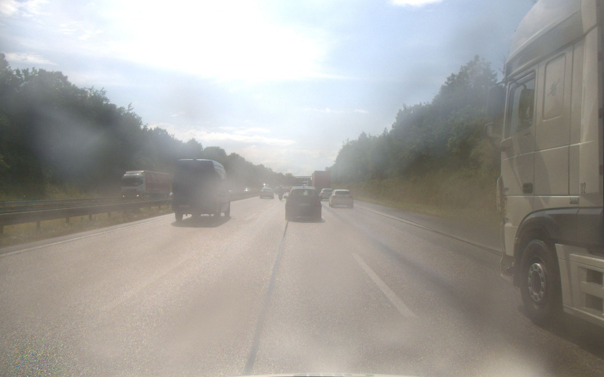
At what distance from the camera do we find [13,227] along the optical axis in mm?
15759

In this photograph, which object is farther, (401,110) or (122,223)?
(401,110)

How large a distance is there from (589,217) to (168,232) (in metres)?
14.2

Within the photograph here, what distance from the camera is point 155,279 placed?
328 inches

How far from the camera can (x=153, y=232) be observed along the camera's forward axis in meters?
16.6

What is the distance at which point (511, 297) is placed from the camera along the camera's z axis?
281 inches

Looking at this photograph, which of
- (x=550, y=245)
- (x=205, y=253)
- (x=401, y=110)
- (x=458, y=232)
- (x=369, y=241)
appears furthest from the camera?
(x=401, y=110)

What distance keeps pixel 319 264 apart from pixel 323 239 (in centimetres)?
492

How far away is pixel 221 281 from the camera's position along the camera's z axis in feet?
27.0

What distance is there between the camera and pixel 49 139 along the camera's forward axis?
71083 millimetres

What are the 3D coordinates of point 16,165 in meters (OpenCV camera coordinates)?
(-35.56, -2.32, 62.26)

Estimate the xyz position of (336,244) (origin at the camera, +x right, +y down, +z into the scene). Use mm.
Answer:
(785, 1517, 13652)

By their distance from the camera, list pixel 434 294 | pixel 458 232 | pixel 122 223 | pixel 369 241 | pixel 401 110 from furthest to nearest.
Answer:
pixel 401 110 → pixel 122 223 → pixel 458 232 → pixel 369 241 → pixel 434 294

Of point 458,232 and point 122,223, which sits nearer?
point 458,232

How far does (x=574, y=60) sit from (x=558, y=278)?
2.20 m

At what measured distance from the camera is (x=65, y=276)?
8615 mm

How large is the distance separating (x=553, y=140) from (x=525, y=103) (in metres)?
0.86

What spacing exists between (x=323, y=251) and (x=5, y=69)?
224ft

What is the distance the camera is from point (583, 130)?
16.6 feet

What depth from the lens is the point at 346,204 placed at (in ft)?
132

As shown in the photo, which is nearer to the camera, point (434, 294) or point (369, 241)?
point (434, 294)

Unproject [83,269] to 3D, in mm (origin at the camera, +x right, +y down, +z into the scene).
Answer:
(-4084, 1462, 9293)

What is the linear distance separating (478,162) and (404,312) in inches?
1508
